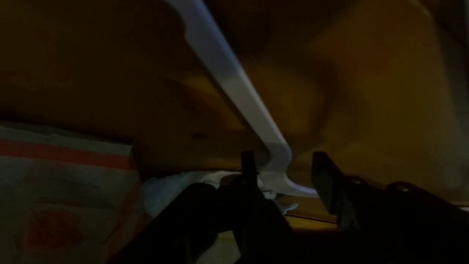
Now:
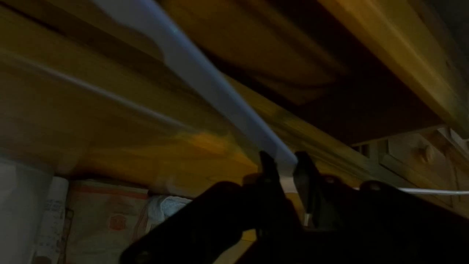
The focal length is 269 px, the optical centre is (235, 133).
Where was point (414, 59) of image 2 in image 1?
out of view
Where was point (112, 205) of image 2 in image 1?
[39, 186]
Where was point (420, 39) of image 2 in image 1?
out of view
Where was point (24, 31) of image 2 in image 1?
out of view
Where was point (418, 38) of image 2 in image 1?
out of view
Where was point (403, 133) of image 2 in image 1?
out of view
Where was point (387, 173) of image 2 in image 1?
out of view
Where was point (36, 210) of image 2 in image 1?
out of view
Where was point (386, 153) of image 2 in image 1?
out of view
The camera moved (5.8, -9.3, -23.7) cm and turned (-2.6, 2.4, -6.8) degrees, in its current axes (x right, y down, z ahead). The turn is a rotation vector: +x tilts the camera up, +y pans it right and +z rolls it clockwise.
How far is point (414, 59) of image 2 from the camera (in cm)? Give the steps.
Same point in image 1: out of view, so can't triangulate
Depth ~ 26.6 cm
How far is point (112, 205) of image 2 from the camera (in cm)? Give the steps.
Same point in image 1: (39, 186)
Lens distortion: small
With the camera's turn undone = (39, 186) rotated by (2.6, -2.4, 6.8) degrees = (18, 150)
Shift in x = 18 - 112 = -94 px
Pixels from centre = 18 - 235 = -217 px
Depth = (focal length * move right - pixels from centre * move ahead) / shift = (269 * 5.8 - (-217) * (-23.7)) / (-94) = (1560.2 - 5142.9) / (-94) = -3582.7 / (-94) = 38.1 cm
